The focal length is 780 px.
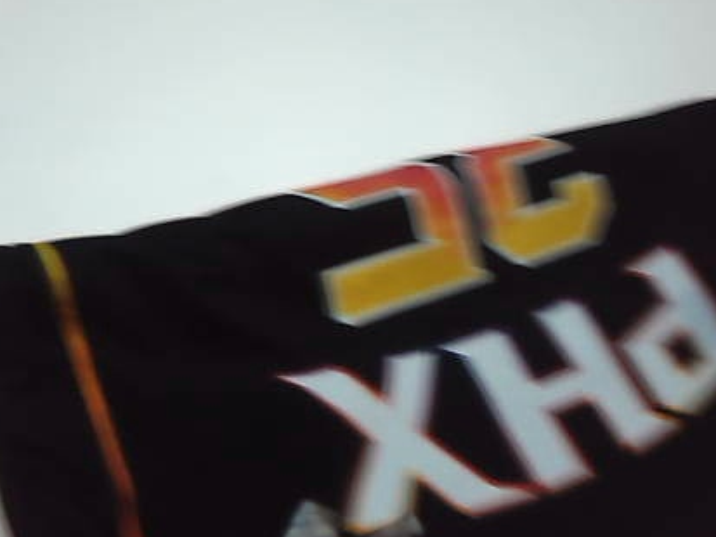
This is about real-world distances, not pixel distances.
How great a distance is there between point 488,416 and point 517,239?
84 mm

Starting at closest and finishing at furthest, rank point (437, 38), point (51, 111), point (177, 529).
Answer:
1. point (177, 529)
2. point (51, 111)
3. point (437, 38)

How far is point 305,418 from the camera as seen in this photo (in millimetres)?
288

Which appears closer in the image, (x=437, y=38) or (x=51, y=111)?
(x=51, y=111)

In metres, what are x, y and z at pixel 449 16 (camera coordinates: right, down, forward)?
(0.048, -0.131, 0.416)

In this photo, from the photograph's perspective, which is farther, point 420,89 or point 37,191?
point 420,89

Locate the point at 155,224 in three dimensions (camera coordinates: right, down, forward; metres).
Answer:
(-0.075, -0.016, 0.289)

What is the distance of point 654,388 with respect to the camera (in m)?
0.347

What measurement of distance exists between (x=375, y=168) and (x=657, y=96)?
0.184 metres

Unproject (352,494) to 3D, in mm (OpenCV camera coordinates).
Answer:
(-2, 81, 281)

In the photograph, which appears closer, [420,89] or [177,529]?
[177,529]

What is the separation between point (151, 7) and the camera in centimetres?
35.4

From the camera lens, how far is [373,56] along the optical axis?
0.386 meters

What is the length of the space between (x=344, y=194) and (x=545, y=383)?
115 mm

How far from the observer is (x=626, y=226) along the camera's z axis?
15.10 inches

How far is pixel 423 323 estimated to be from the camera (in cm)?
32.6

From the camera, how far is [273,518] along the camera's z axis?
0.267m

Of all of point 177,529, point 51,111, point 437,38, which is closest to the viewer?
point 177,529

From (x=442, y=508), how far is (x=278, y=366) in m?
0.080

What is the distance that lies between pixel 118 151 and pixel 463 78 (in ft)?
0.583

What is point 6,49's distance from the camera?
32.0cm

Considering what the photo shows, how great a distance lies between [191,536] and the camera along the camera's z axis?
253 mm

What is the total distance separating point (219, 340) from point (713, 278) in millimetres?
243
